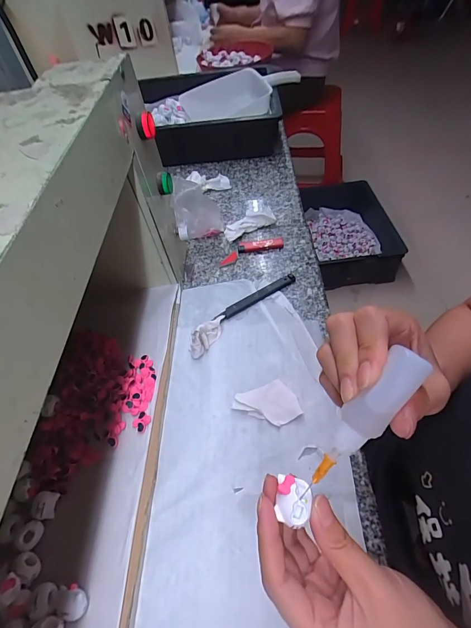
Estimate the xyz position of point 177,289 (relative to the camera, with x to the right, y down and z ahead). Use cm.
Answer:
(-8.7, -3.7, 51.3)

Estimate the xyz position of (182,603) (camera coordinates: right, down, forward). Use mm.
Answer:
(-46, 253, 296)

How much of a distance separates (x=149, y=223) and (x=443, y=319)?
370 mm

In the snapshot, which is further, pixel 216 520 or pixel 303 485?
pixel 216 520

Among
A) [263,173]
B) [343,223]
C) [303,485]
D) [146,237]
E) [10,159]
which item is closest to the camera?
[303,485]

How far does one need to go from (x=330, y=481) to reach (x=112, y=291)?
38.3 centimetres

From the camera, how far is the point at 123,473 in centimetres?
35.9

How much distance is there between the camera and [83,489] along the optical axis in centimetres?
36.0

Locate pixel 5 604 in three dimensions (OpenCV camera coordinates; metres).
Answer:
(-0.192, 0.243, 0.284)

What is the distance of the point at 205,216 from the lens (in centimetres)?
61.1

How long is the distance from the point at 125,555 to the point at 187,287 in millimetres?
354

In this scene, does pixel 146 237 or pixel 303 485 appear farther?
pixel 146 237

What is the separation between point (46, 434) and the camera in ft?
1.25

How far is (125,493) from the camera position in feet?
1.14

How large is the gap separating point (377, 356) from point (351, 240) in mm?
1868

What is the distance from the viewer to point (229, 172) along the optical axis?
80.7cm

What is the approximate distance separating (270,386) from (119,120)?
0.34m

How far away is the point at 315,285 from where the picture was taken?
0.52 metres

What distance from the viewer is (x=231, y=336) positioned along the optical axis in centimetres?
47.3

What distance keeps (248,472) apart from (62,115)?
37.5 cm

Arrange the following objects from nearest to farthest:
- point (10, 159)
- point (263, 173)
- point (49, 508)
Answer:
point (10, 159), point (49, 508), point (263, 173)

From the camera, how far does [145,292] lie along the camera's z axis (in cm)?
52.5

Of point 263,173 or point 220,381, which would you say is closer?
point 220,381
